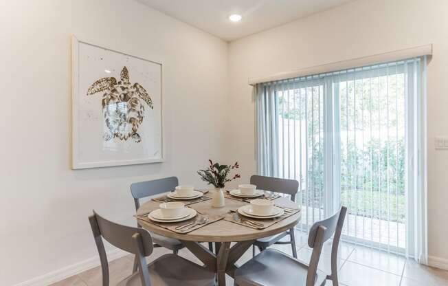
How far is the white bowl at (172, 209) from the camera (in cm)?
140.3
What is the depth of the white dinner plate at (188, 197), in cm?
190.8
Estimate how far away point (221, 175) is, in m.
1.696
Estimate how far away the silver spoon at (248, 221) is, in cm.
141.3
